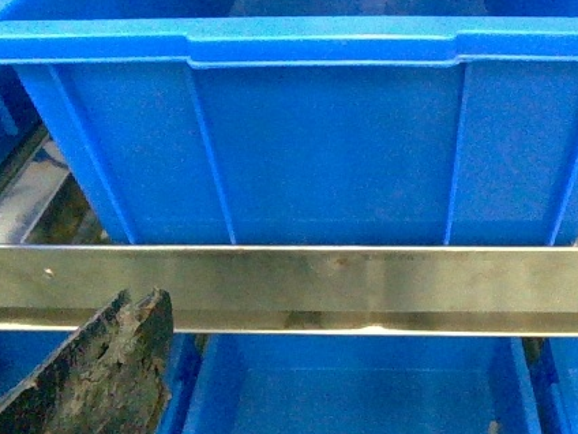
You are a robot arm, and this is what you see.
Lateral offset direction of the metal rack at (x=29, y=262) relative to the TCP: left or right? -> Left.
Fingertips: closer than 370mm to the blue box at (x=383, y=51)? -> Yes.
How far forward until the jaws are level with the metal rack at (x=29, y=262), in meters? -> Around 0.184m.
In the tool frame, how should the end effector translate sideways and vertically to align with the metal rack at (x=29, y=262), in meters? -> Left 0.214m; down 0.131m.
